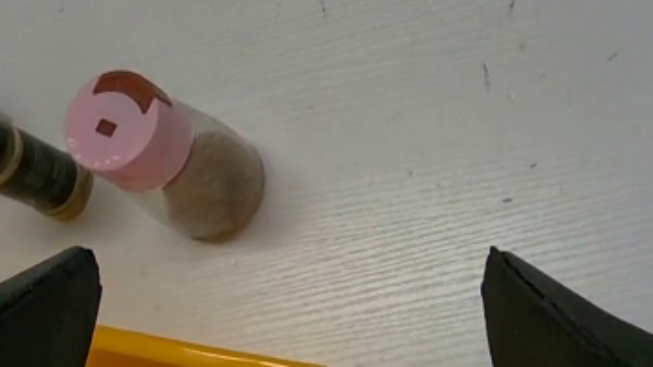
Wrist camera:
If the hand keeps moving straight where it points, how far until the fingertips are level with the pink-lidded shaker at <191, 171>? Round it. Approx. 5 in.
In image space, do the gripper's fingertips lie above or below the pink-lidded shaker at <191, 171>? Below.
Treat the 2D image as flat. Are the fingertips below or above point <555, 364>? Above.
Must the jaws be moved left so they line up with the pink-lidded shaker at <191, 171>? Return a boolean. true
